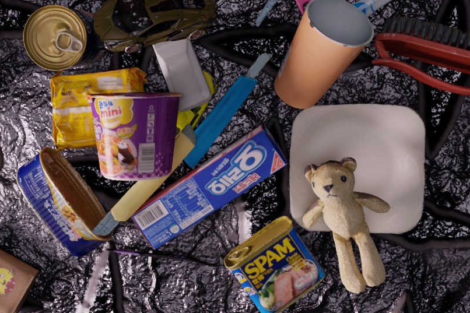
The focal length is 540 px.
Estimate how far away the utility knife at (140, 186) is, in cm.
67.5
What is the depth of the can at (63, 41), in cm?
66.8
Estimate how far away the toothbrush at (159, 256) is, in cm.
72.6
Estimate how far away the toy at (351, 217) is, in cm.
63.4
